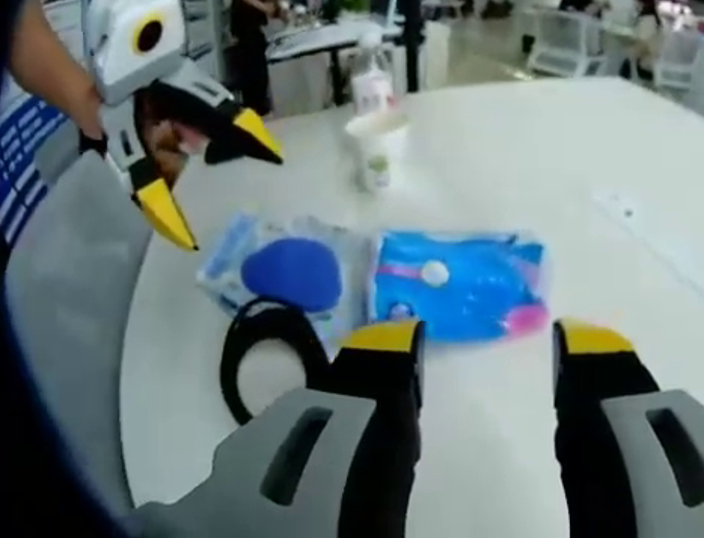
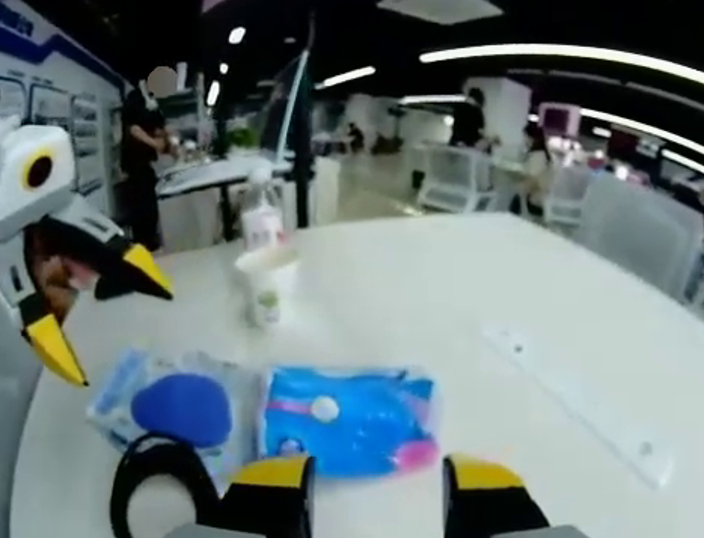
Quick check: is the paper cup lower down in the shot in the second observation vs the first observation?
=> yes
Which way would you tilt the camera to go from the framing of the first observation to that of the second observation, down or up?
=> up
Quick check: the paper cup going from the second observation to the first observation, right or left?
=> right
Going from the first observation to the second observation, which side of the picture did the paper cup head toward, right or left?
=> left
